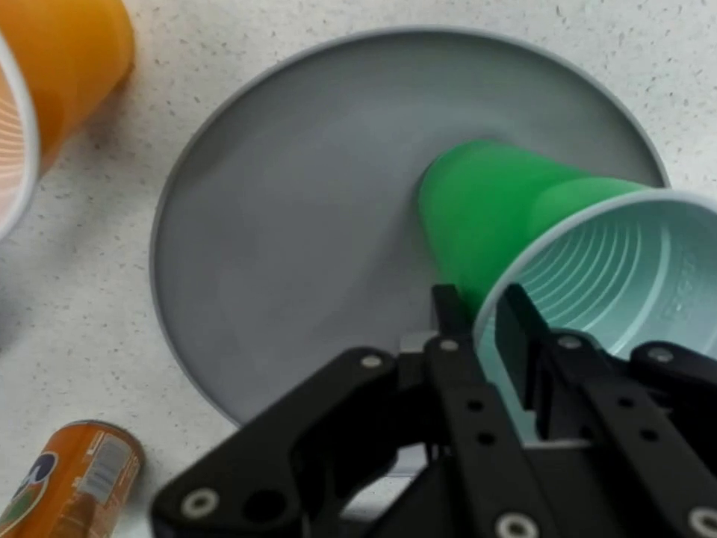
Query: I need to know: is the surface at column 371, row 271 nearer the camera than the surface at column 315, row 123 is?
a: No
b: Yes
Result: a: No
Query: how far behind the surface at column 715, row 161, depth-wise, is the surface at column 32, row 488?
a: 1.2 inches
b: 1.9 inches
Result: b: 1.9 inches
Query: Distance of the surface at column 62, row 282 from the lens?
a: 54.4 inches
b: 25.1 inches
c: 11.6 inches
Result: c: 11.6 inches
